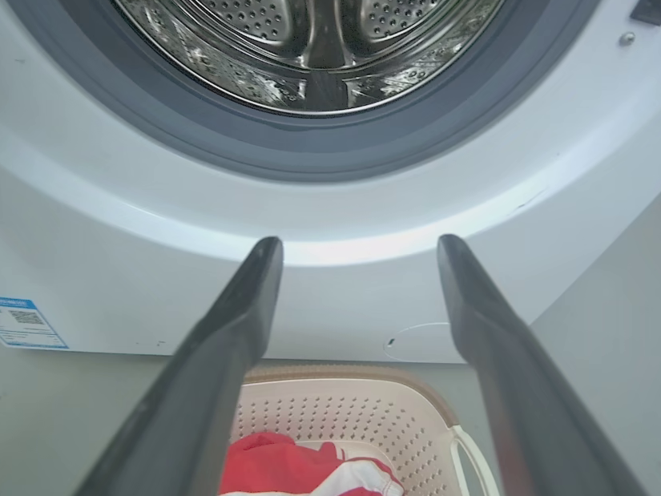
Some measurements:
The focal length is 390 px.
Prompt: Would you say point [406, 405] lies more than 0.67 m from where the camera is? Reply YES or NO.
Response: NO

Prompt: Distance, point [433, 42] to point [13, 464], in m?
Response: ~0.715 m

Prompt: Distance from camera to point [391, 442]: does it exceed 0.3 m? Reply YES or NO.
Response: YES

